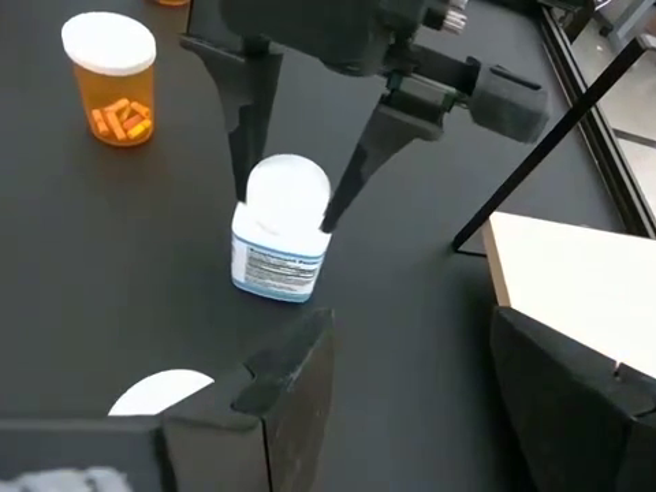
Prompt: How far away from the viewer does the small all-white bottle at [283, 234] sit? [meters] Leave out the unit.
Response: 0.225

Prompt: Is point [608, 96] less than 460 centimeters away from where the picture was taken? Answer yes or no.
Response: Yes.

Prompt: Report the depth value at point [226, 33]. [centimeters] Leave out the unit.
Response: 17.8

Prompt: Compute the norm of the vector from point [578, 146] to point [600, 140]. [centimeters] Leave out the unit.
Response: 2.4

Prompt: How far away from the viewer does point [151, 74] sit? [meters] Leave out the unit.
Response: 0.270

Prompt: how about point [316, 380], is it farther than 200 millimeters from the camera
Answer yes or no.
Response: No.

